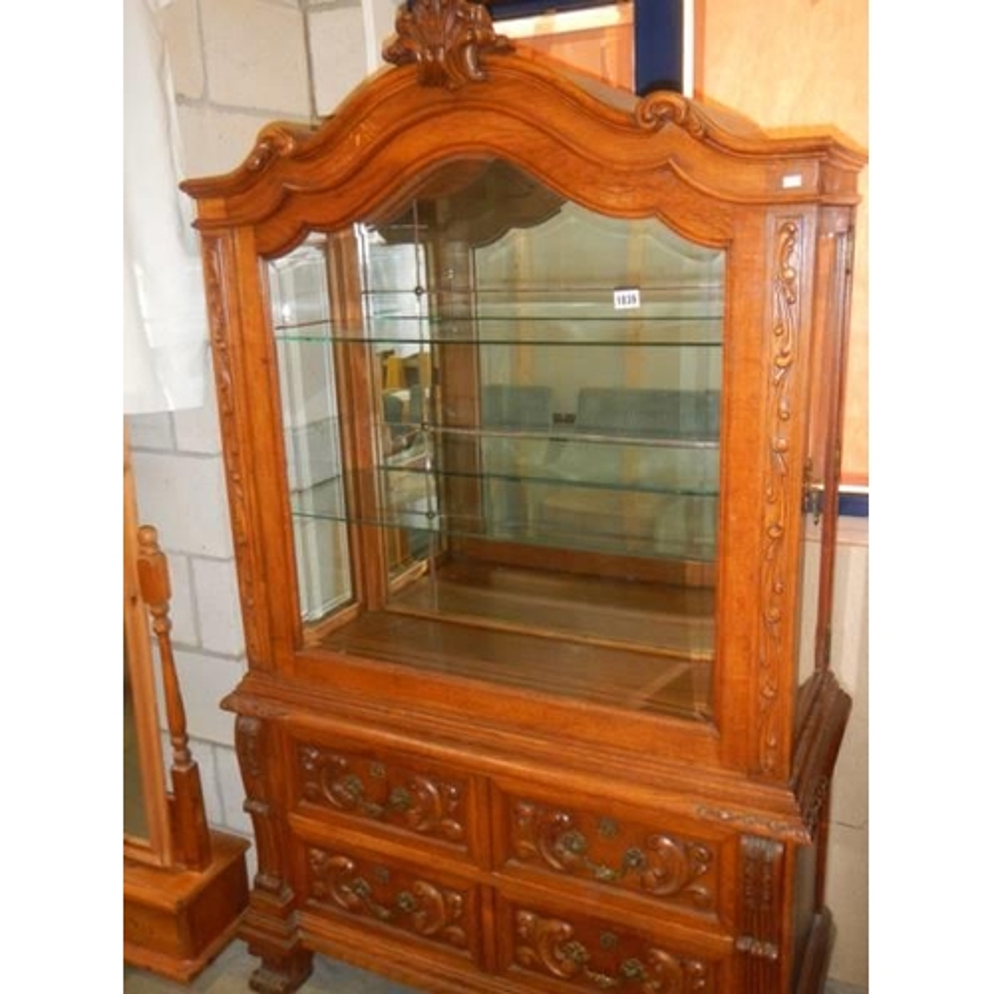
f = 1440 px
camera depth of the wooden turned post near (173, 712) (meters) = 3.25
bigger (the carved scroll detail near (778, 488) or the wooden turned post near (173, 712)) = carved scroll detail
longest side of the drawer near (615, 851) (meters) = 0.46
